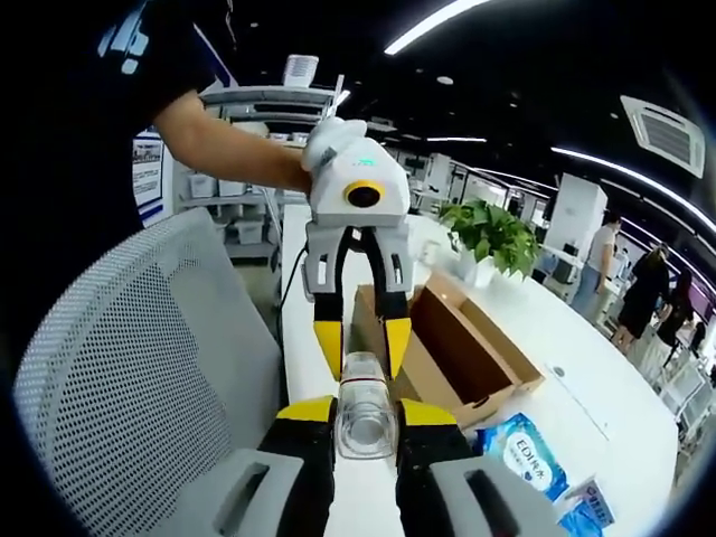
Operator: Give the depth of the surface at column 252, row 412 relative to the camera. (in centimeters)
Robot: 23.4 centimeters.
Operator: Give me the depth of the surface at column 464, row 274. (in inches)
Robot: It's 31.6 inches away.
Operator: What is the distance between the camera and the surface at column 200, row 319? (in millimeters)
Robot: 192 millimeters or so.
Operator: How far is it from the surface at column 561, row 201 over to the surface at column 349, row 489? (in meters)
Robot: Somewhere around 6.119 meters.
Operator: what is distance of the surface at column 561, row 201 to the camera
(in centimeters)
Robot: The camera is 376.8 centimeters from the surface at column 561, row 201.
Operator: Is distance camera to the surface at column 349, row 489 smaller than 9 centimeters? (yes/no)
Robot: No
